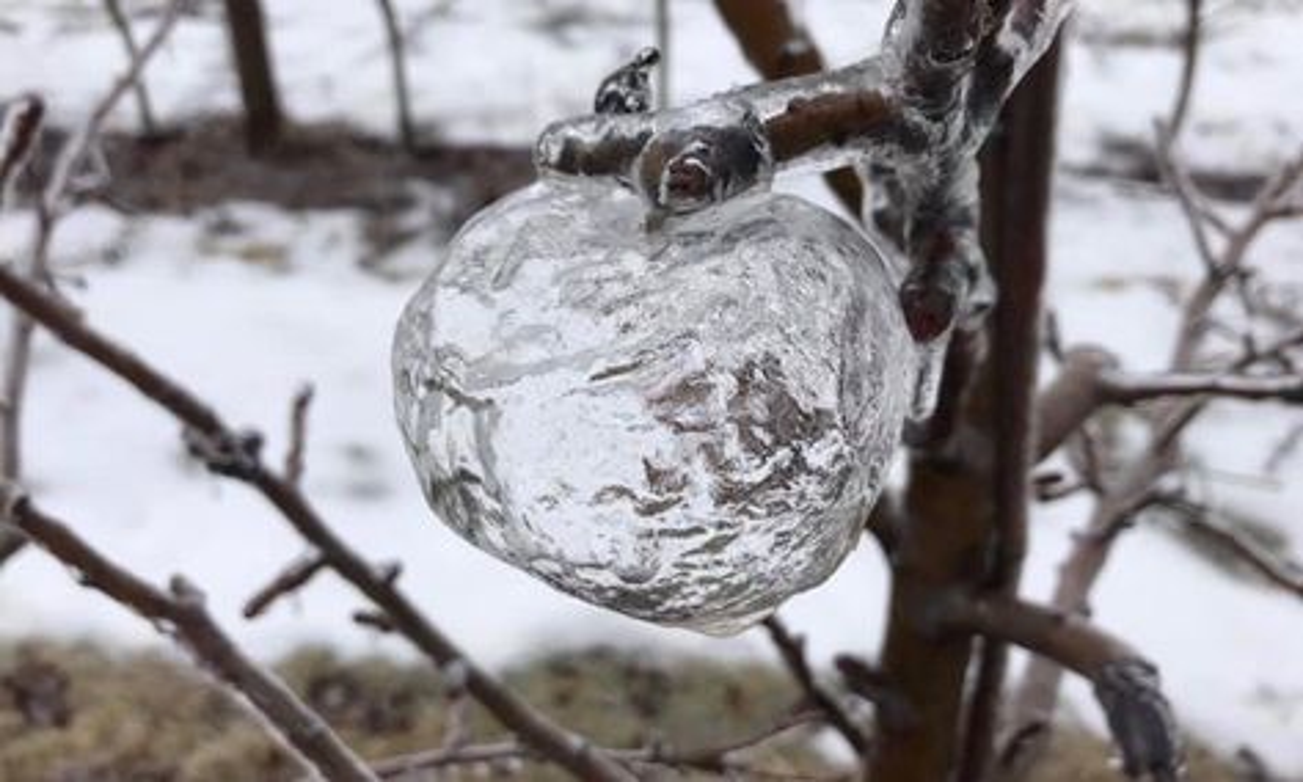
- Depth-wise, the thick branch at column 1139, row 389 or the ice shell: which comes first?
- the ice shell
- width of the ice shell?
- 6.7 cm
